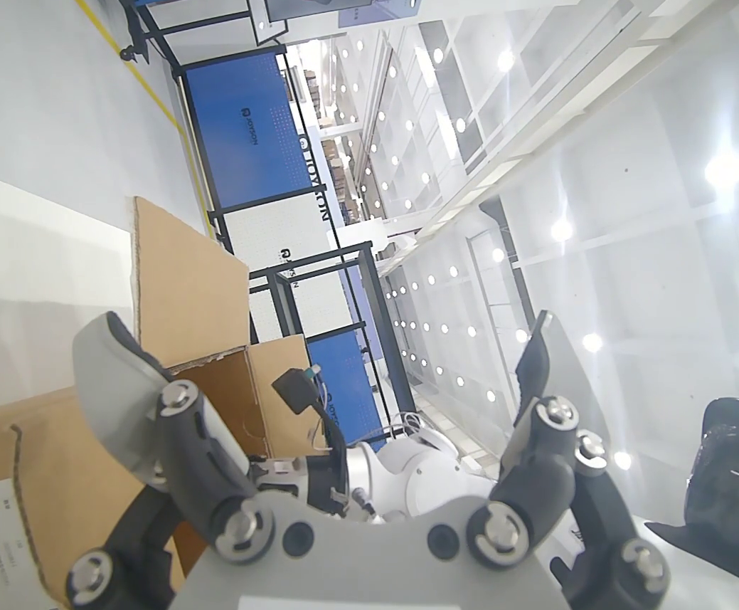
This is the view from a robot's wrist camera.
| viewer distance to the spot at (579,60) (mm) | 3903 |
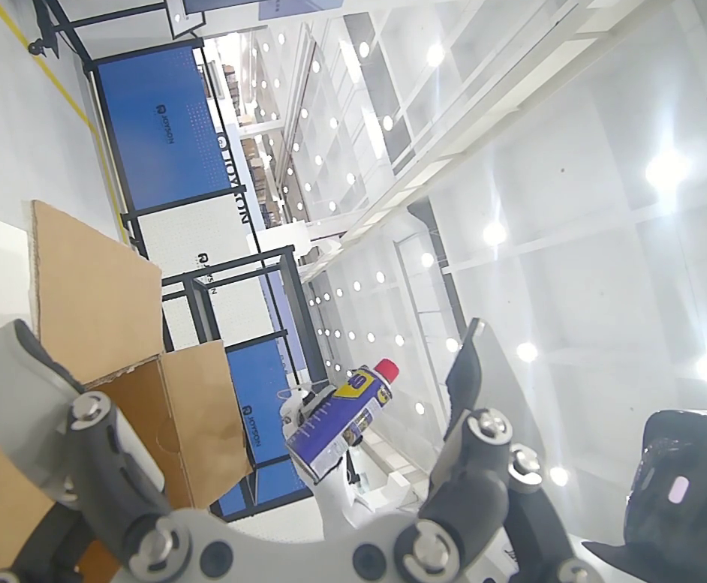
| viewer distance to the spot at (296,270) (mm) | 1185 |
